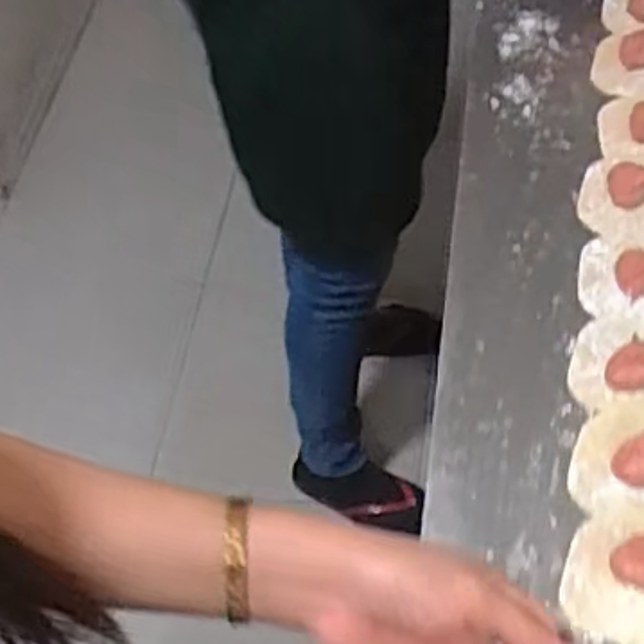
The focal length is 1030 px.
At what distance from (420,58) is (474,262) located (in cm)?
45.6

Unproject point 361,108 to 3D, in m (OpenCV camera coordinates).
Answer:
(0.046, -0.241, 1.181)

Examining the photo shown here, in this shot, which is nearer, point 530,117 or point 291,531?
point 291,531

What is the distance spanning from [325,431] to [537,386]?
2.526 ft

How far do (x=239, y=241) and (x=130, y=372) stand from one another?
44.2 centimetres

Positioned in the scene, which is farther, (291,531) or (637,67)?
(637,67)

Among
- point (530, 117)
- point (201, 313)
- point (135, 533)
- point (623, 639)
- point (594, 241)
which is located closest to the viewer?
point (135, 533)

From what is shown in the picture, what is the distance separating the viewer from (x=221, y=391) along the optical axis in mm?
2042

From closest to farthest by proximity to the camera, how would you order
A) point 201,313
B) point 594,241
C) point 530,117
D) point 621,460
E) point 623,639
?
point 623,639 → point 621,460 → point 594,241 → point 530,117 → point 201,313

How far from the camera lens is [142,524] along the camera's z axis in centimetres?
43.4

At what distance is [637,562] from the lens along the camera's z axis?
0.530 meters

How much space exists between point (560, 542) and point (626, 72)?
0.399 m

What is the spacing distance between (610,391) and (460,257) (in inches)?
5.62

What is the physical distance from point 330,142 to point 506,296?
0.611 metres

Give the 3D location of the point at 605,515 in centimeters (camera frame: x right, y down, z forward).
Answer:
(16.1, 11.0, 57.0)

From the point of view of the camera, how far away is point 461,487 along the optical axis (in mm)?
607

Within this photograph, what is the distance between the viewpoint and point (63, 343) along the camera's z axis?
2117 millimetres

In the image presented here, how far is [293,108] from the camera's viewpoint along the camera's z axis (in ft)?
4.167

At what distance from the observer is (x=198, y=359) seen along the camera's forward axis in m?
2.044

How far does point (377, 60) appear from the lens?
111.5cm

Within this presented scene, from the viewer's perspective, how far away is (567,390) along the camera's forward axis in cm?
62.3

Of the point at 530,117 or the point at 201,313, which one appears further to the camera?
the point at 201,313

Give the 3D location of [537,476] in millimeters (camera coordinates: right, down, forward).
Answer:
(127, 91, 594)
